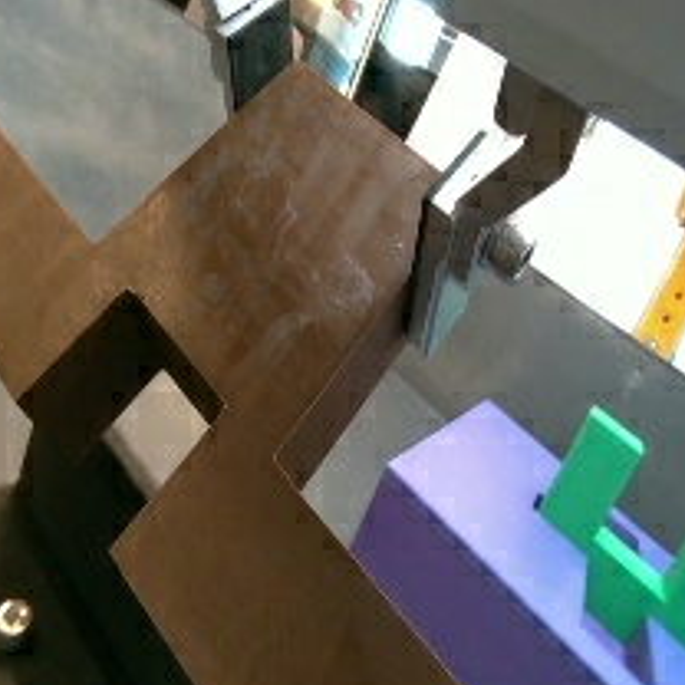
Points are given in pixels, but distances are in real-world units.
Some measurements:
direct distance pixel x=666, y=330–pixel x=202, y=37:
515mm
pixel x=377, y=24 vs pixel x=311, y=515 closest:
pixel x=311, y=515
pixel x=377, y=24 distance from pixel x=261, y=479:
2885mm
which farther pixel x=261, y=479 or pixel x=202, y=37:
pixel x=202, y=37
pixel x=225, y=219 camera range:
115mm
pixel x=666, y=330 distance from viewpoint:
522mm
